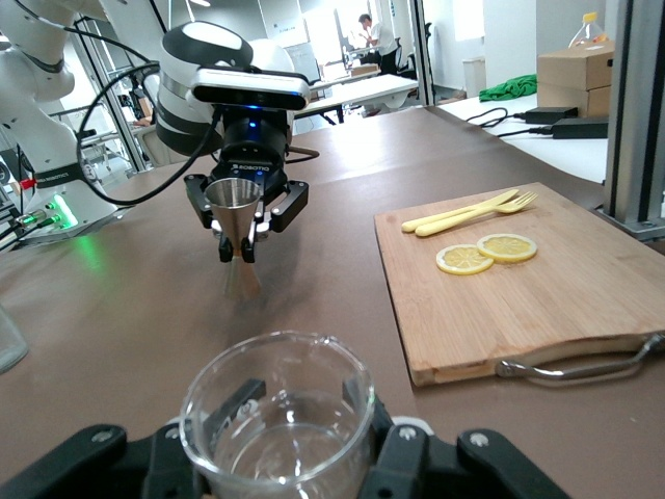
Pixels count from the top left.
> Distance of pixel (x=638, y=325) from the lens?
0.282 m
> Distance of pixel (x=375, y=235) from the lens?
0.566 m
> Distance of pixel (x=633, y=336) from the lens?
0.277 m
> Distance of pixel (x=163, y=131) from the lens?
0.478 m
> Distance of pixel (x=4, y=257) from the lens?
0.891 m
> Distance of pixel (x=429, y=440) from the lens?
0.108 m
